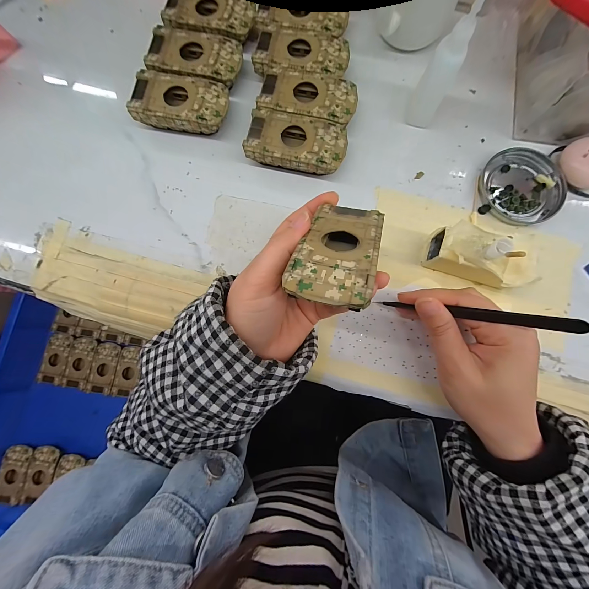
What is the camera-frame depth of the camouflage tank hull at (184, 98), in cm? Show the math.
Edge pixels: (131, 96), (227, 111)
Actual size across the line of sight: about 10.4 cm
Size in pixels = sqrt((227 - 131)^2 + (111 - 96)^2) = 97 px
Focal length: about 260 px
Distance from the camera = focal length * actual size / size in pixels = 260 * 10.4 / 97 = 27.9 cm
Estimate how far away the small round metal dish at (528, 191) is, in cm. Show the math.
Edge pixels: (477, 186), (567, 186)
Actual size across the line of sight: about 9.0 cm
Size in pixels = 567 - 477 = 90 px
Distance from the camera = focal length * actual size / size in pixels = 260 * 9.0 / 90 = 26.0 cm
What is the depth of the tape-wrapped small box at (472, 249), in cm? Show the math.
Edge pixels: (428, 241), (537, 274)
Actual size across the line of sight: about 10.1 cm
Size in pixels = sqrt((537 - 428)^2 + (274 - 241)^2) = 114 px
Distance from the camera = focal length * actual size / size in pixels = 260 * 10.1 / 114 = 23.0 cm
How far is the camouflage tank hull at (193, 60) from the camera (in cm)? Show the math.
Edge pixels: (150, 44), (241, 65)
Actual size across the line of sight: about 10.2 cm
Size in pixels = sqrt((241 - 150)^2 + (65 - 44)^2) = 93 px
Distance from the camera = focal length * actual size / size in pixels = 260 * 10.2 / 93 = 28.5 cm
